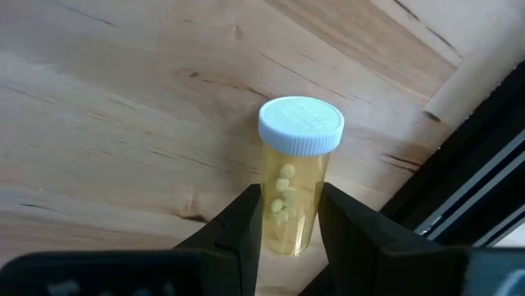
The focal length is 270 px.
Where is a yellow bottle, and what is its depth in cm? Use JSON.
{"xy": [296, 185], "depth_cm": 8.9}
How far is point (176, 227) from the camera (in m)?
0.118
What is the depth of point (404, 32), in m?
0.094
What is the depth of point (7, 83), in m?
0.073
